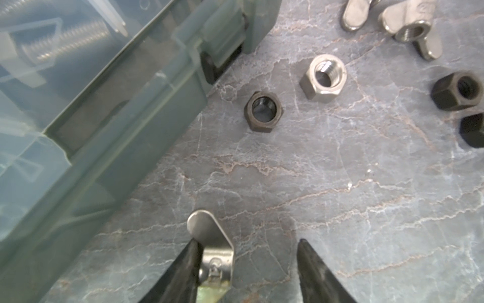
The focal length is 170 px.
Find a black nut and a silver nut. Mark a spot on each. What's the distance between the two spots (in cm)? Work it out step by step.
Black nut: at (263, 110), depth ~ 10.3 cm
Silver nut: at (323, 80), depth ~ 10.8 cm
Offset across the image ~ 4.4 cm
Depth offset = 10.8 - 10.3 = 0.5 cm
Total distance = sqrt(offset across the image**2 + depth offset**2) = sqrt(4.4**2 + 0.5**2) = 4.4 cm
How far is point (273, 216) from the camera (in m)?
0.10
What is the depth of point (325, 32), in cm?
11.8
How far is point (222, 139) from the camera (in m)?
0.11
